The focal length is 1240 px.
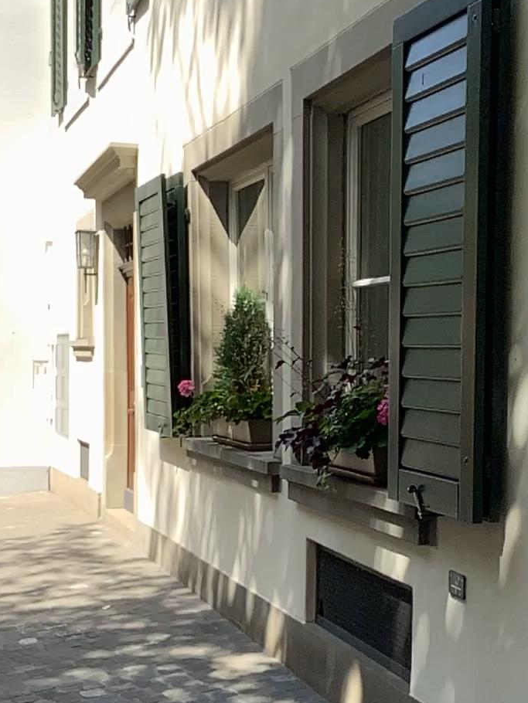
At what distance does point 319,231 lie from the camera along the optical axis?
16.4 feet

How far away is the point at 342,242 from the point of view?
189 inches

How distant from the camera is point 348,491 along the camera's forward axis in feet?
14.8

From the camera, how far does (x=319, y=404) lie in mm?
4702

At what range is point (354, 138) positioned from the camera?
15.5 feet

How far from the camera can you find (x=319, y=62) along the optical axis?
489 cm

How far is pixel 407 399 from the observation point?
381cm
